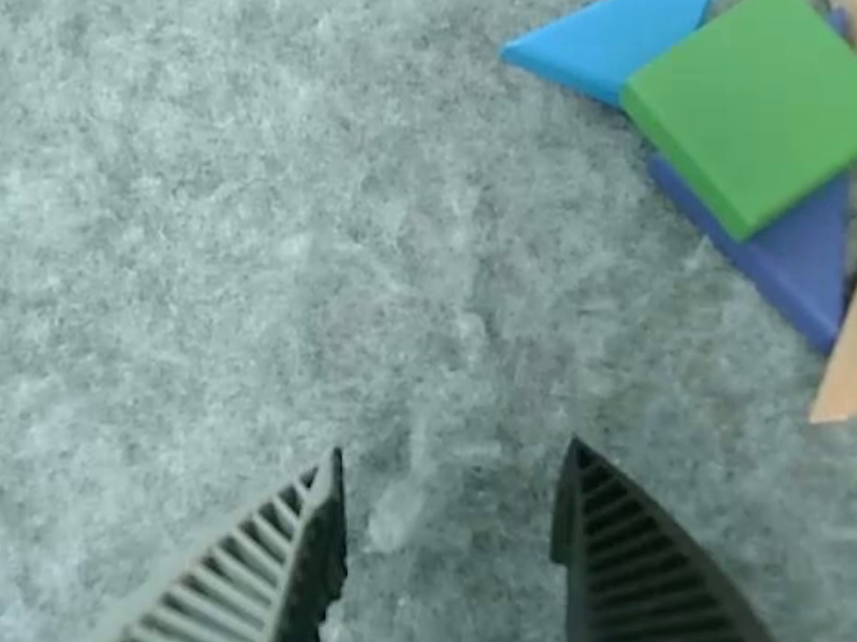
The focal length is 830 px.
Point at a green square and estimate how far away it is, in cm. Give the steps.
Pixel: (760, 107)
Endpoints: (675, 167), (847, 43)
Size in pixels = sqrt((847 - 675)^2 + (167 - 43)^2) = 212 px
True size: about 3.7 cm
Depth = focal length * true size / size in pixels = 830 * 3.7 / 212 = 14.5 cm
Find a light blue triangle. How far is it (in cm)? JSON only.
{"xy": [589, 52], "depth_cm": 15.4}
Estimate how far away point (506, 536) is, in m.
0.145
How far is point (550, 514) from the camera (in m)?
0.146
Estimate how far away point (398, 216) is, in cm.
15.9
